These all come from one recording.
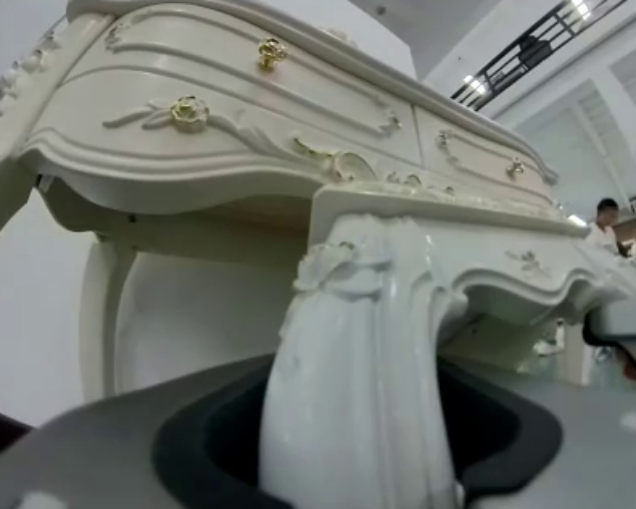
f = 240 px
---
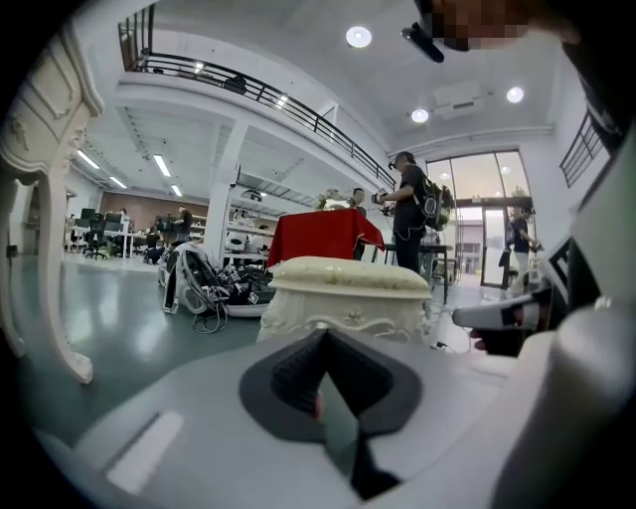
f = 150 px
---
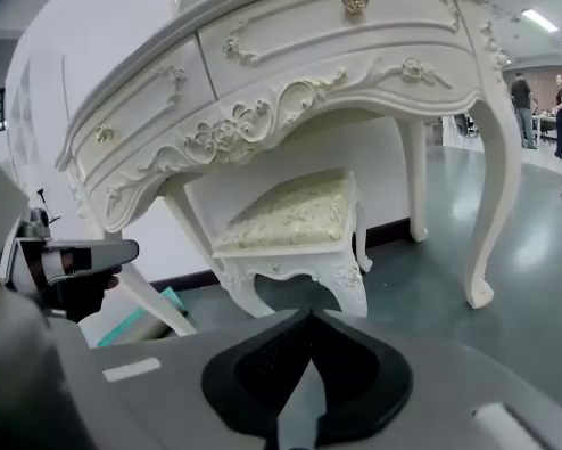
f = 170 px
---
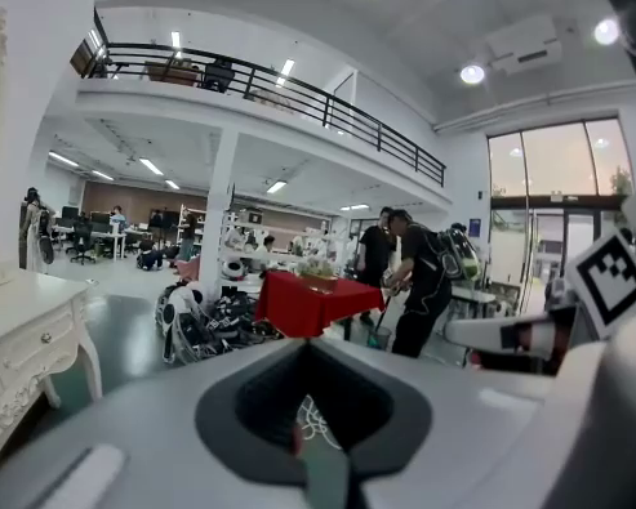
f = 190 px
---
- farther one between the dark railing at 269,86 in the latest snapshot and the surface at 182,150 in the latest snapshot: surface at 182,150 in the latest snapshot
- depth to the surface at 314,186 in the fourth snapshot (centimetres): 420.8
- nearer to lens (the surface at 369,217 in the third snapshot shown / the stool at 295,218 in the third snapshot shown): stool at 295,218 in the third snapshot shown
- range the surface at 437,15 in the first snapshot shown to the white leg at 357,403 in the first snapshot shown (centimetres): 506.7
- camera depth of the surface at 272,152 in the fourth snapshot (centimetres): 281.8
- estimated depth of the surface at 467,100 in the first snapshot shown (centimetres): 266.1
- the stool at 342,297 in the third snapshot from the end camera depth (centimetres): 20.7
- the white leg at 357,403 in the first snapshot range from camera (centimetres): 5.1
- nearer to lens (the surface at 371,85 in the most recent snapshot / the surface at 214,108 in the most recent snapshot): surface at 214,108 in the most recent snapshot
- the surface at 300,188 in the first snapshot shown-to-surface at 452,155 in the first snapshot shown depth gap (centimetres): 8.3
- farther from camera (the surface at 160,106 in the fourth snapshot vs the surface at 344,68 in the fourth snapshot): surface at 344,68 in the fourth snapshot
